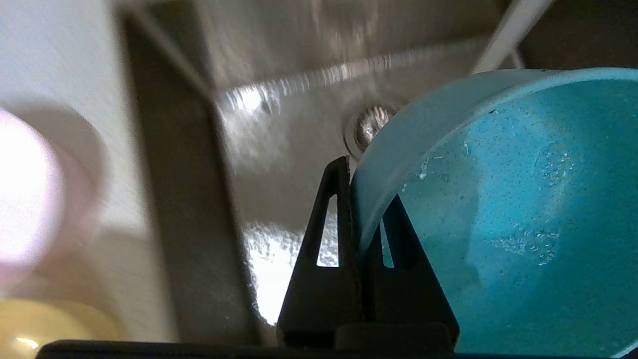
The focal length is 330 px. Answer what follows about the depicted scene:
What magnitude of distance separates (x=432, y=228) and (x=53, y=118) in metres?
0.304

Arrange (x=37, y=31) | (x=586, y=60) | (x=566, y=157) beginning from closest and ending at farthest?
(x=566, y=157), (x=37, y=31), (x=586, y=60)

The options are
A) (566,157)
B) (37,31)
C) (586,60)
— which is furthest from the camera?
(586,60)

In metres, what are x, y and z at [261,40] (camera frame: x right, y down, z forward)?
(-0.074, -0.178, 0.401)

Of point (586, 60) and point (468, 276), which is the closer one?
point (468, 276)

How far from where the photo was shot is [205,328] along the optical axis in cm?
29.4

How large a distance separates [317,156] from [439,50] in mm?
251

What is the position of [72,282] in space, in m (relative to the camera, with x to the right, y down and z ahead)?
(-0.192, 0.076, 0.249)

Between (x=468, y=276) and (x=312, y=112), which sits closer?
(x=468, y=276)

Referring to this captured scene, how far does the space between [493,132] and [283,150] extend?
35.7 cm

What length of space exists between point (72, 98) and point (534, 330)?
357 mm

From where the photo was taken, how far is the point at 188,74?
1.355ft

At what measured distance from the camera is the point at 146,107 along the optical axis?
28.6 cm

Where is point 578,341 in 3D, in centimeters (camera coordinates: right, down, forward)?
(11.0, 6.7, 13.7)

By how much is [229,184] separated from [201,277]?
176mm

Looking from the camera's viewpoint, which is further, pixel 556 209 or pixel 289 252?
pixel 289 252

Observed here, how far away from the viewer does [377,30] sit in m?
0.436

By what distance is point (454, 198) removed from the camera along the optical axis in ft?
0.529

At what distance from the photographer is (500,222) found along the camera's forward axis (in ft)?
0.539

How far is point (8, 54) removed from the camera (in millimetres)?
269

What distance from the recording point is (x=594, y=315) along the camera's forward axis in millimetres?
137

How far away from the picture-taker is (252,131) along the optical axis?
47.8 centimetres

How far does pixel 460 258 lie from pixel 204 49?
14.45 inches
